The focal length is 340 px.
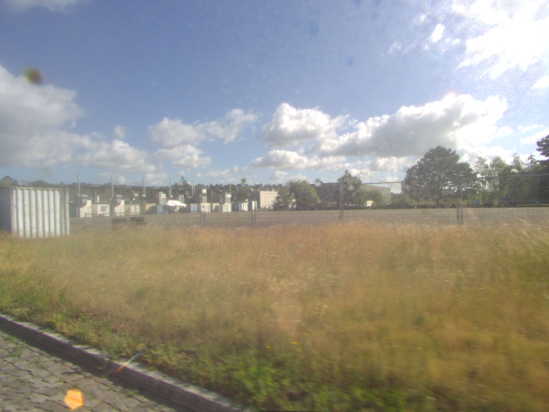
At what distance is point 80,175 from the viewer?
73290 millimetres

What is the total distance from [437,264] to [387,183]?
5.06 metres

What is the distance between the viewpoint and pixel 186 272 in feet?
20.8

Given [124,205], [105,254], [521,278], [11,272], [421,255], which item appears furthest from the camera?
[124,205]

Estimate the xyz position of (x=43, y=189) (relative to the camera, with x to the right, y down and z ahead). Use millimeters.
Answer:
(-11316, -792, 17159)

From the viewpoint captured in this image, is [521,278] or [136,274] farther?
[136,274]

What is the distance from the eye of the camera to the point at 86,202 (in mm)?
74106

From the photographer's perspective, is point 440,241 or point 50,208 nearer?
point 440,241

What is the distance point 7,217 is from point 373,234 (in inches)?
695

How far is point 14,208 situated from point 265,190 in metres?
12.2

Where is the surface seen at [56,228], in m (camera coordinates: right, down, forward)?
(-11.00, 1.12, 17.60)

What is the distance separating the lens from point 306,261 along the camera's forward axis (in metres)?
5.00

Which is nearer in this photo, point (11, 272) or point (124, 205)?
point (11, 272)

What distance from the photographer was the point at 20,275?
22.0ft

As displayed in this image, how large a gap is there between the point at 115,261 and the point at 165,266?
130 cm

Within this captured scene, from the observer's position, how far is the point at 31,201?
16746 millimetres

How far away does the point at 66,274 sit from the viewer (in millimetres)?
6192

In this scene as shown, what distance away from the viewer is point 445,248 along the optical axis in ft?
19.0

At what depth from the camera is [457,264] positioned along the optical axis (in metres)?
5.20

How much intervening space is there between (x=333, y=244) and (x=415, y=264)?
150 cm

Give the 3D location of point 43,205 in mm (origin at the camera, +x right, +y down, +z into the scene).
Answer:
(-11321, -35, 17154)

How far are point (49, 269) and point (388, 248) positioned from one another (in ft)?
21.4

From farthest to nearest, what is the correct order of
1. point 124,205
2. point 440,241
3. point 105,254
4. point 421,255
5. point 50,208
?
1. point 124,205
2. point 50,208
3. point 105,254
4. point 421,255
5. point 440,241
